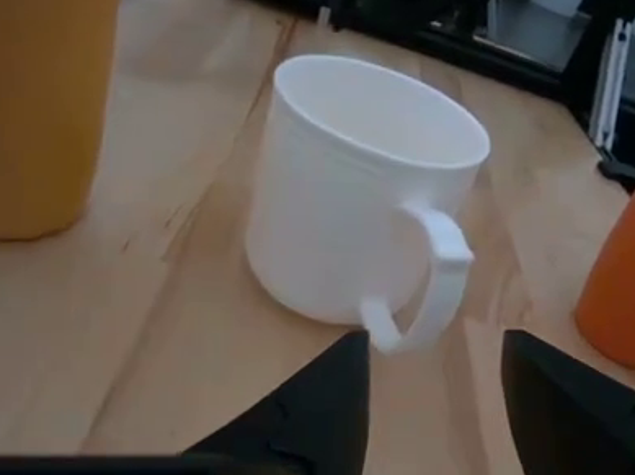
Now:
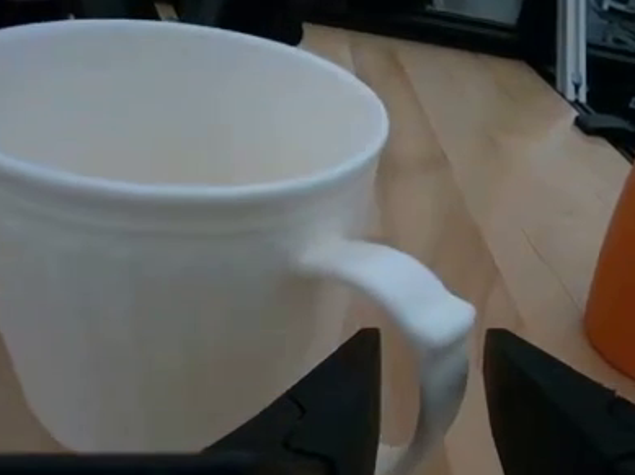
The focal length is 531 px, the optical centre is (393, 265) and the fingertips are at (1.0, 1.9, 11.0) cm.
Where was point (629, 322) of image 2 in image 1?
[606, 315]
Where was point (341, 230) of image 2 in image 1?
[431, 199]
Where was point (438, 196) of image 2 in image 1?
[482, 205]
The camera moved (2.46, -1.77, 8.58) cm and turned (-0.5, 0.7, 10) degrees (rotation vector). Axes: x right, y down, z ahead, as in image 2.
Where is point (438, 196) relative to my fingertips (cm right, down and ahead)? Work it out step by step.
Same point in image 1: (482, 205)
Lens distortion: small
Without the rotation = (482, 205) rotated by (0.5, -0.7, -10) degrees = (463, 186)
Shift in x = 463 - 438 = 25 px
Pixels from centre = 463 - 393 = 70 px
Depth = (focal length * move right - pixels from centre * move ahead) / shift = (531 * 2.46 - 70 * 8.58) / 25 = (1306.26 - 600.6) / 25 = 705.66 / 25 = 28.2 cm
Right of the camera = (x - centre x) * depth / focal length = (438 - 393) * 28.2 / 531 = 2.4 cm
Down from the camera = (y - centre y) * depth / focal length = (196 - 265) * 28.2 / 531 = -3.7 cm
From the fingertips = (right, down, depth) - fingertips = (2.4, -3.7, 28.2) - (1.0, 1.9, 11.0) = (1.4, -5.6, 17.2) cm
Is that point where the fingertips would close? no
